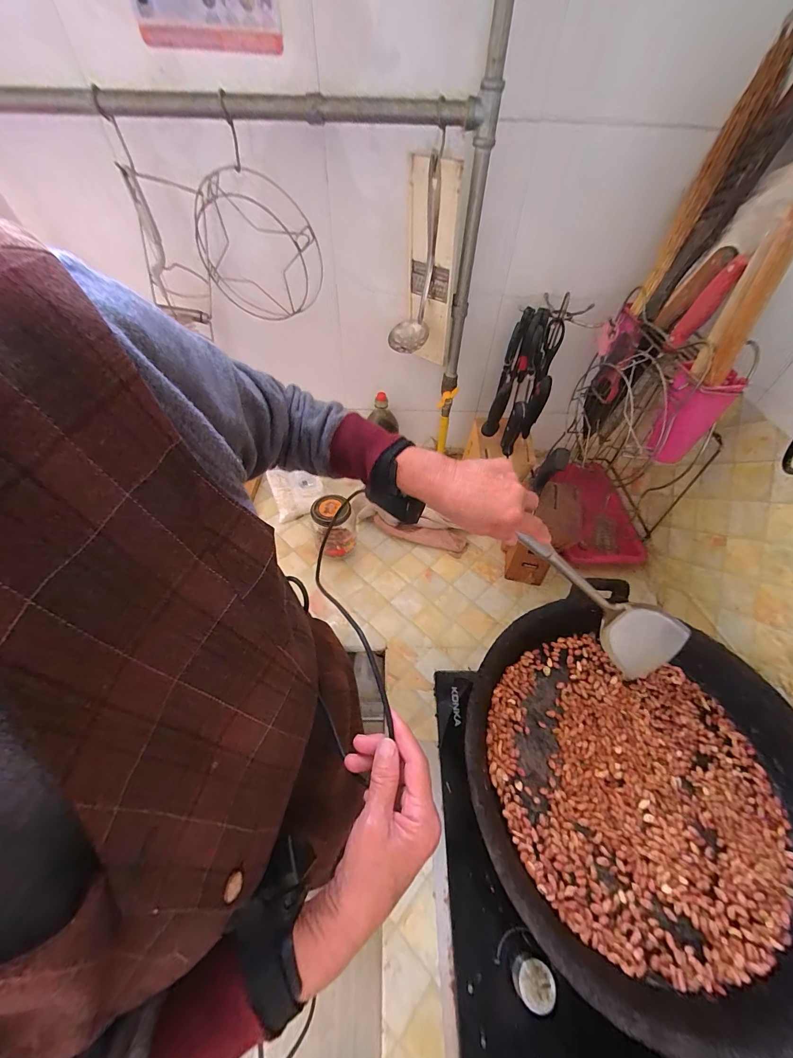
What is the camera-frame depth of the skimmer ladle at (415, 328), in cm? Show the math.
Opposite edges: (441, 149), (395, 351)
Real span parallel to the image plane ≈ 32.2 cm
Span in the image = √((441 − 395)² + (351 − 149)²) = 207 px
Focal length ≈ 360 px
Distance from the camera = focal length × real span ÷ span in the image = 360 × 32.2 ÷ 207 = 56.0 cm
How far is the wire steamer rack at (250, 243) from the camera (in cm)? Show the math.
Opposite edges: (257, 170), (257, 319)
Real span parallel to the image plane ≈ 23.2 cm
Span in the image = 319 − 170 = 149 px
Distance from the camera = focal length × real span ÷ span in the image = 360 × 23.2 ÷ 149 = 56.1 cm
